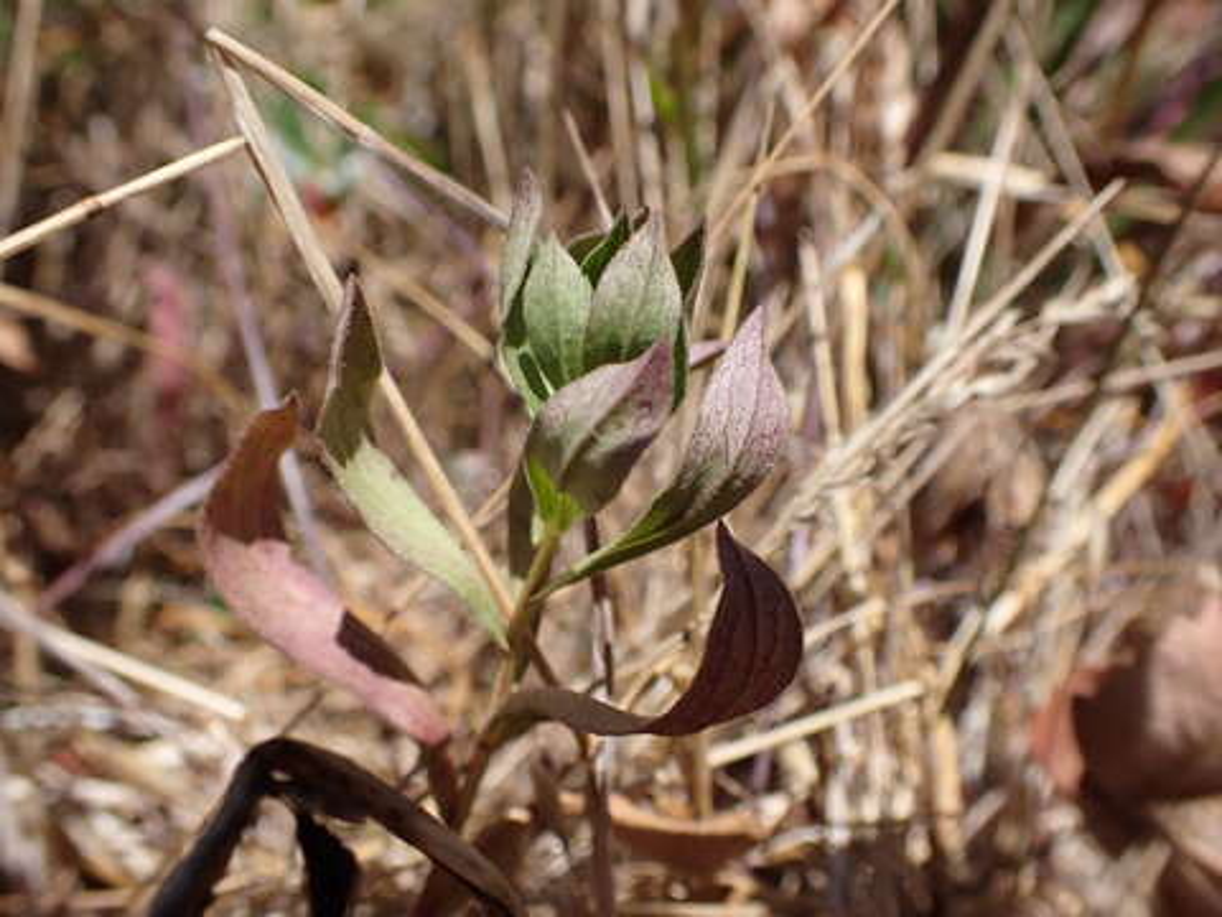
1. Depth of pixel 263,520 from the viewer? In centimeters, please. Round it. Format: JSON
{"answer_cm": 18}
2. Let me know the depth of the reddish brown leaf at 294,587. In centimeters, please. Round it. Format: JSON
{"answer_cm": 18}
3. Checking: how far is the dark maroon leaf at 721,673 from my camera right now? In centimeters, please. Round it. Format: JSON
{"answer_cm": 15}
